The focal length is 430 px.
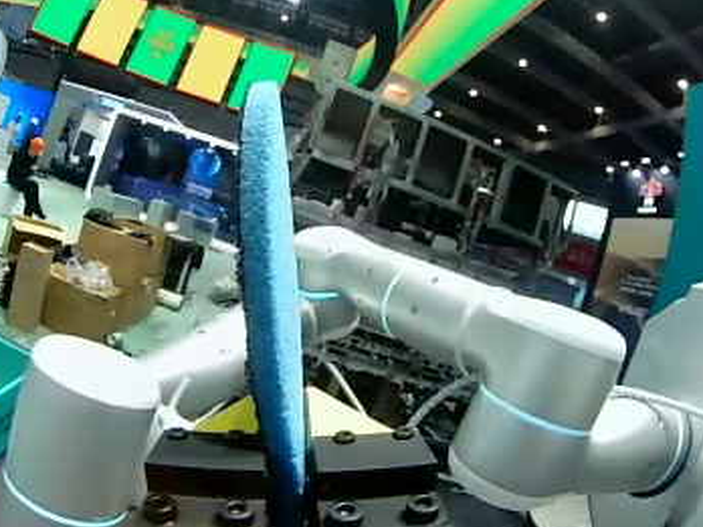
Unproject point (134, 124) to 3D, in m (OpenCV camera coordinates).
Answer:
(-3.345, -2.144, 5.772)

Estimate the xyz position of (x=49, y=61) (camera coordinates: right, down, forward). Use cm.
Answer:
(-490.6, -328.0, 514.6)

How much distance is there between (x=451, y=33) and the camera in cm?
475.0

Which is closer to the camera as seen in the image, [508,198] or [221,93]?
[508,198]

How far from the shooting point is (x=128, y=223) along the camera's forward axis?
10.248 ft

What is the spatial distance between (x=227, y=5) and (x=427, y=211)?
5.955 m

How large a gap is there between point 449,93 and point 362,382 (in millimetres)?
5629

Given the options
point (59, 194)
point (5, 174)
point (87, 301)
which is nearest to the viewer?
point (87, 301)

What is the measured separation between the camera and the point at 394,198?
8.076ft

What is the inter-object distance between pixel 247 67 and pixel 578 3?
5.217 m

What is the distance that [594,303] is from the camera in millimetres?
6348

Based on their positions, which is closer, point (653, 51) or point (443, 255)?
point (443, 255)

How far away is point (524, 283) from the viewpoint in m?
2.579

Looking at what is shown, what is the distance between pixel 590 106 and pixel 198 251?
20.957 feet

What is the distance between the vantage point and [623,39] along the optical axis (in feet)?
14.491

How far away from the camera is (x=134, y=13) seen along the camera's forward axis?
17.911 feet

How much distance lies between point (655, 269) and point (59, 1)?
10.723 m

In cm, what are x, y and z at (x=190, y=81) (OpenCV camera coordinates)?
(-257.4, -294.5, 614.8)

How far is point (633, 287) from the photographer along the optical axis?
19.469ft

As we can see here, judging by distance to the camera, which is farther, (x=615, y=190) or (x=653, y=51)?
(x=615, y=190)

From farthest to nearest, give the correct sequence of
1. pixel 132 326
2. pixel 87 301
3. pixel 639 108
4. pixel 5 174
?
pixel 639 108
pixel 5 174
pixel 132 326
pixel 87 301

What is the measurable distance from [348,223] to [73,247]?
7.141ft

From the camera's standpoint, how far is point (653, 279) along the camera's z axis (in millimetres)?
5665
